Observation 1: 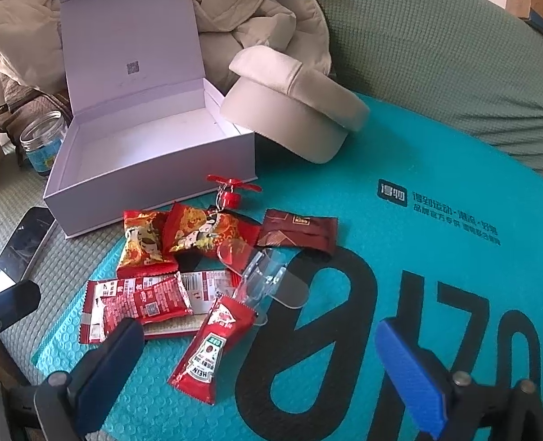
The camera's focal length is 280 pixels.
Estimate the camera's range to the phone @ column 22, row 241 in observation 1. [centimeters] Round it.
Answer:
22cm
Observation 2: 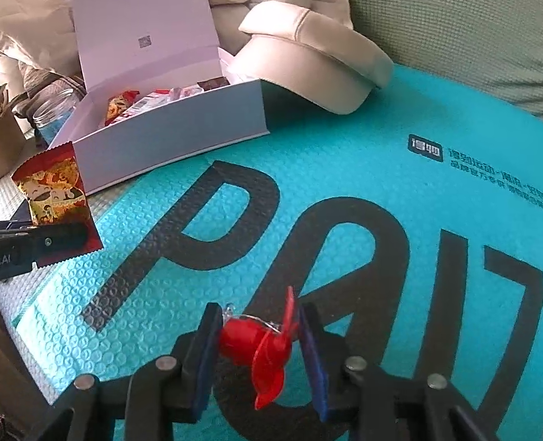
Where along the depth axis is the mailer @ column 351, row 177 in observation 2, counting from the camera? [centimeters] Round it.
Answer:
22cm
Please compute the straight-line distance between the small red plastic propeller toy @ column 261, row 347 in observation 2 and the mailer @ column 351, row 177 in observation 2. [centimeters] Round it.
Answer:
16cm
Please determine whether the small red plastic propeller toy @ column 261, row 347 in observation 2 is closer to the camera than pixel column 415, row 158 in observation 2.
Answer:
Yes
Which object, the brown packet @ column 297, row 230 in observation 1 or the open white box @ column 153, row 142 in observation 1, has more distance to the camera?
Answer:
The open white box
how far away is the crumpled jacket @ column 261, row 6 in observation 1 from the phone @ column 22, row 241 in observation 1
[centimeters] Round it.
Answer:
55cm
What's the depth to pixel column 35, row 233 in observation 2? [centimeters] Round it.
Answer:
11cm
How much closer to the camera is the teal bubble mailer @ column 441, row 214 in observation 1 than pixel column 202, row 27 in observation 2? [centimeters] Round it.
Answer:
6cm
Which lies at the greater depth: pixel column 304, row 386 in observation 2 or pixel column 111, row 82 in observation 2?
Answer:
Pixel column 111, row 82 in observation 2
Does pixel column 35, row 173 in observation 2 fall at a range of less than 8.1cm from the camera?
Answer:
No
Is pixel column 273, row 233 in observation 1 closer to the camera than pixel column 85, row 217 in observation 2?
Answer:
No
